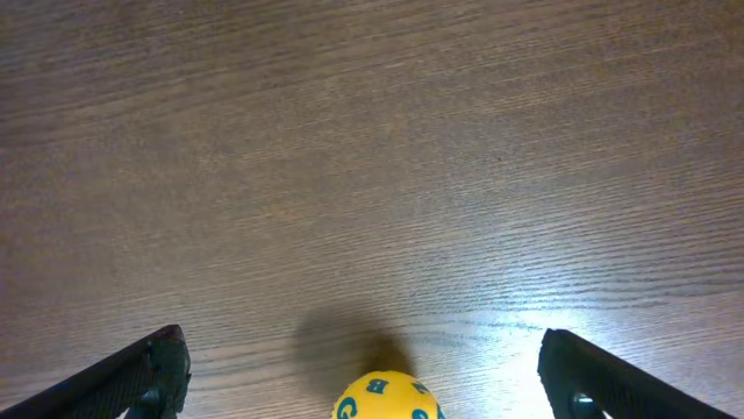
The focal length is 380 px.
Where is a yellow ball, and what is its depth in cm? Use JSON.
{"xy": [386, 396], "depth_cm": 19.3}
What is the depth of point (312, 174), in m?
0.214
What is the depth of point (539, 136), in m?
0.211
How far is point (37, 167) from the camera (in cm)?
21.2
